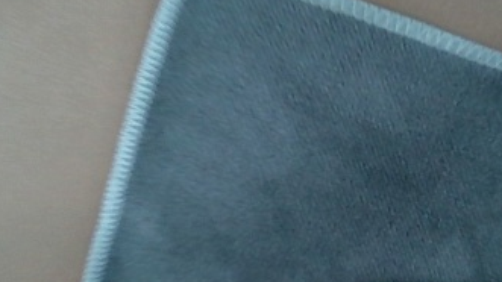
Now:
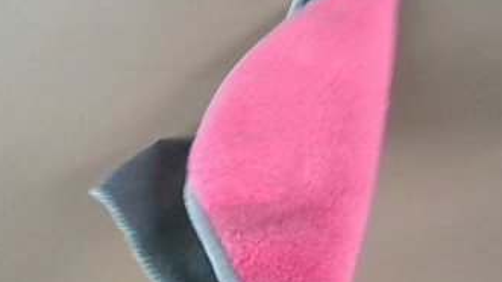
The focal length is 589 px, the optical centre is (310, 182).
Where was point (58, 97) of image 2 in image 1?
out of view
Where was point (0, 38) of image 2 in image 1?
out of view
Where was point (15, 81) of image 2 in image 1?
out of view
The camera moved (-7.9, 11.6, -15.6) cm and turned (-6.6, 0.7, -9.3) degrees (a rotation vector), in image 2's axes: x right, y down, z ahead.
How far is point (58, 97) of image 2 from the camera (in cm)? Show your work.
Match in image 1: out of view, so can't triangulate
Depth ≈ 38.7 cm
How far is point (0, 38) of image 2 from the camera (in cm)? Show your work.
Match in image 1: out of view, so can't triangulate
Depth ≈ 37.0 cm
